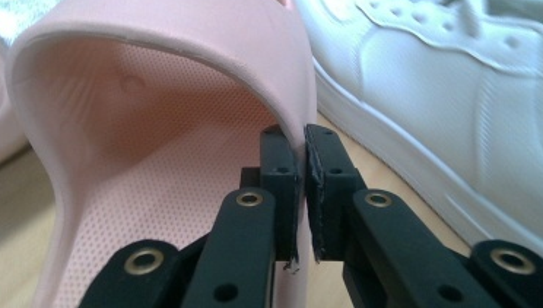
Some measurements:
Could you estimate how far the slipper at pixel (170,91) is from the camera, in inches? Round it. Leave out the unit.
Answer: 7
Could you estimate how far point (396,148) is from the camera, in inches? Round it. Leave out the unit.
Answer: 8
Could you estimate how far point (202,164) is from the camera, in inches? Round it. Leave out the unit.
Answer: 7
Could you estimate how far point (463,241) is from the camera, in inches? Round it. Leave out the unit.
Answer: 8
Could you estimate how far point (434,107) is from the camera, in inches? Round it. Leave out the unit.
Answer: 7
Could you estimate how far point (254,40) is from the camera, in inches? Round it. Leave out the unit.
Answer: 4
